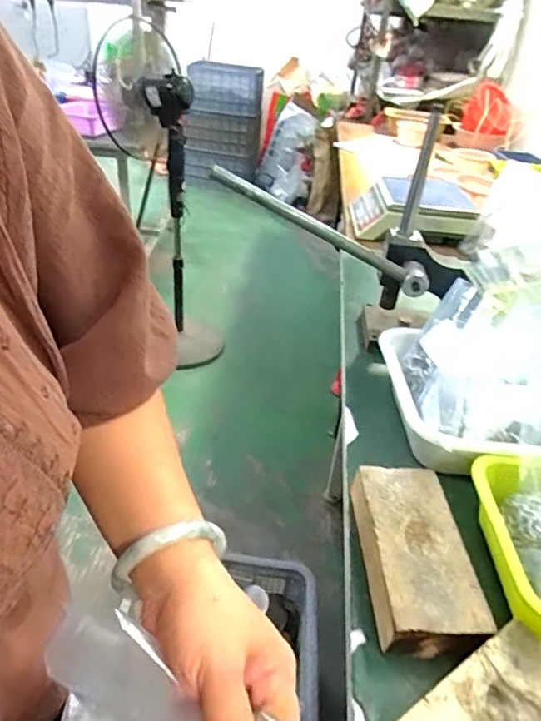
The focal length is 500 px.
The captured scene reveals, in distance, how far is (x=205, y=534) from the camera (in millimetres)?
291

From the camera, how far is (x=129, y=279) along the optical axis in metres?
0.277

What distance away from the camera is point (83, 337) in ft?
0.931

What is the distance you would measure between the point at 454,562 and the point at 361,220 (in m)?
1.020

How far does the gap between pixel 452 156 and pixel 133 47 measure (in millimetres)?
1282

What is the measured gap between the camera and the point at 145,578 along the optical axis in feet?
0.907

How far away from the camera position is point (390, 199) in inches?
49.20

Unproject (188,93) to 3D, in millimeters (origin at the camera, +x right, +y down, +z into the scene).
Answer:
(-244, -793, 1493)

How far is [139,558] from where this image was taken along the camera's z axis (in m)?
0.276

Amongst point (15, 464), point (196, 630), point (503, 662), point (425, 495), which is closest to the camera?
point (15, 464)

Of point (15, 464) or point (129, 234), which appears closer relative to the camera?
point (15, 464)

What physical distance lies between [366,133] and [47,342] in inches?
104.45

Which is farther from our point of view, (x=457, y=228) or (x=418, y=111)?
(x=418, y=111)

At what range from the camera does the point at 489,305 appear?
61.2 centimetres

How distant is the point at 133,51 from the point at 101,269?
6.418ft

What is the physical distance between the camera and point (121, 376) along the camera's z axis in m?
0.287

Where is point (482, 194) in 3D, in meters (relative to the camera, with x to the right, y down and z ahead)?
(0.584, -0.458, 1.385)

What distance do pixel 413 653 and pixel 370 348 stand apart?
0.482 meters

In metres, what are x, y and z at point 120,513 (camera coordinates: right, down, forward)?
(-0.088, 0.090, 0.295)

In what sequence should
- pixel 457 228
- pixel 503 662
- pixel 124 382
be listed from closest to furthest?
pixel 124 382
pixel 503 662
pixel 457 228

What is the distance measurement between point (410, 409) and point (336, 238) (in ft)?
0.874

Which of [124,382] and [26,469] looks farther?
[124,382]

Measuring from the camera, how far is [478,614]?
426mm
